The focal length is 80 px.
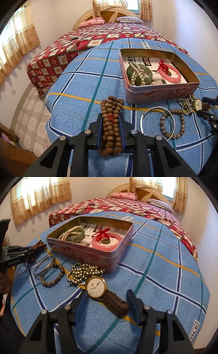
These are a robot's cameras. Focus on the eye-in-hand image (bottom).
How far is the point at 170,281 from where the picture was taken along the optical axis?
0.417ft

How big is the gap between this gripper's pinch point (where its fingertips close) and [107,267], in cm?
4.2

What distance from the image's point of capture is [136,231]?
0.246m

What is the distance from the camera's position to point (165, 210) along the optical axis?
3.221 ft

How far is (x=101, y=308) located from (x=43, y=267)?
0.168 metres

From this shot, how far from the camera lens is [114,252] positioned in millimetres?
118

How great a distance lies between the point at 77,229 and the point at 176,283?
299 mm

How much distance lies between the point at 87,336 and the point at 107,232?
23.9 cm

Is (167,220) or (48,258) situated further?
(167,220)

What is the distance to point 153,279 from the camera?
5.21 inches

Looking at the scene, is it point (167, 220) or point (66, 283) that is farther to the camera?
point (167, 220)

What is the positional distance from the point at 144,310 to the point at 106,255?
8.8 cm

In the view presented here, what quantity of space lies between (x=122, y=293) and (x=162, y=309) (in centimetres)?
7.0

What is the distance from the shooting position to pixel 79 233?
226 mm

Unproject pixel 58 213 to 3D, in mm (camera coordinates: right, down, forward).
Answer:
(-545, -648, 669)

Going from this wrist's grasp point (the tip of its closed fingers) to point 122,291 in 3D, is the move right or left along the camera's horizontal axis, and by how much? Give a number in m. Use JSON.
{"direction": "right", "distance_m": 0.024}

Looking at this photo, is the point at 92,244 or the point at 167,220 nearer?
the point at 92,244

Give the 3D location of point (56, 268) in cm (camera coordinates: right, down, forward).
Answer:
(-11.0, -0.2, 16.1)

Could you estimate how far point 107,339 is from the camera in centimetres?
7.7

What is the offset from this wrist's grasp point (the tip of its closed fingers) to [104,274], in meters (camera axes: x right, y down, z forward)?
(-0.004, -0.028, 0.021)

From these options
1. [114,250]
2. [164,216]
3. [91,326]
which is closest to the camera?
[91,326]

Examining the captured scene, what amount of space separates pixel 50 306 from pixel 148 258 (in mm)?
211

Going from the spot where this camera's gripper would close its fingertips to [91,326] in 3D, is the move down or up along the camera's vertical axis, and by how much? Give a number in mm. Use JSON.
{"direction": "down", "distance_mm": 38}

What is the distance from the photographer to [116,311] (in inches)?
3.92

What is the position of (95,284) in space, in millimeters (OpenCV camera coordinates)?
(-16, 22, 125)

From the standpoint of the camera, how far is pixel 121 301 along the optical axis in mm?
105

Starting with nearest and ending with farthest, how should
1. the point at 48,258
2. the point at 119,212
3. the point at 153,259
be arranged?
the point at 153,259, the point at 48,258, the point at 119,212
